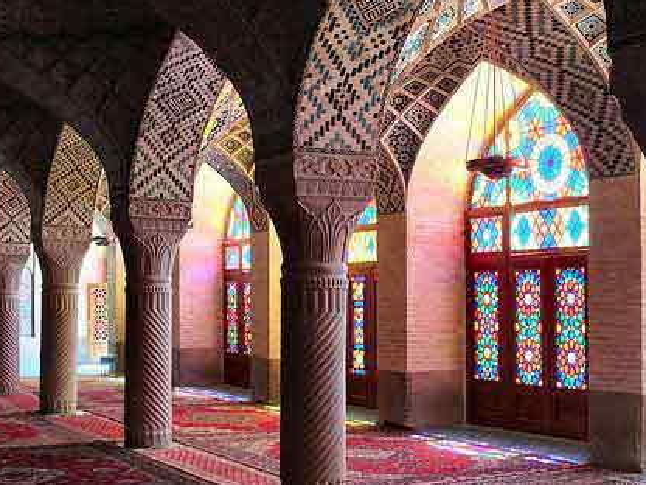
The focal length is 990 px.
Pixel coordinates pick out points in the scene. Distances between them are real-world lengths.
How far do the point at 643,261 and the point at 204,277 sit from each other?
34.9ft

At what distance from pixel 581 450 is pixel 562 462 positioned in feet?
2.89

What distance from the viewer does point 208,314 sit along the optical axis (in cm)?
1793

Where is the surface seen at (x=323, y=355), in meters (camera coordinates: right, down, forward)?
(0.01, 0.75, 6.60)

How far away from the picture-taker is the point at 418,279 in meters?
11.5

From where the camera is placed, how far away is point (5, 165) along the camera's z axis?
12861 millimetres

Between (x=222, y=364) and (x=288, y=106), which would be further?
(x=222, y=364)

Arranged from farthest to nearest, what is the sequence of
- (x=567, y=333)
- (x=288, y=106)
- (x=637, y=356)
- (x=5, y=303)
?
(x=5, y=303) → (x=567, y=333) → (x=637, y=356) → (x=288, y=106)

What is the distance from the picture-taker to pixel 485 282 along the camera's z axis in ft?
37.8

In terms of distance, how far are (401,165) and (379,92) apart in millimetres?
4765

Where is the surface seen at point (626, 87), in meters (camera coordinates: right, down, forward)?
(1.20, -0.61, 3.85)

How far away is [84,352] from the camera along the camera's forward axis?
2324 cm

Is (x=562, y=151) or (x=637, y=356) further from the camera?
(x=562, y=151)

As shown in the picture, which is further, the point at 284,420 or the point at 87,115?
the point at 87,115

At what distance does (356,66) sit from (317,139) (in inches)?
22.3

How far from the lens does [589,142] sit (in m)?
8.98

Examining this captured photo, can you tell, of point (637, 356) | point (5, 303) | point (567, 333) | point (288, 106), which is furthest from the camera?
point (5, 303)

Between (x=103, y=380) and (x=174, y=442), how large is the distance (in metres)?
9.26

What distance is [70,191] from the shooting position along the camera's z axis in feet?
42.2

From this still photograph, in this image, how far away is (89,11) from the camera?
29.3ft

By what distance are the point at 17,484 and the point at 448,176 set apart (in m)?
6.12

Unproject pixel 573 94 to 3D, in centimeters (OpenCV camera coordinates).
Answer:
(233, -138, 908)

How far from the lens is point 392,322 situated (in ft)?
38.2
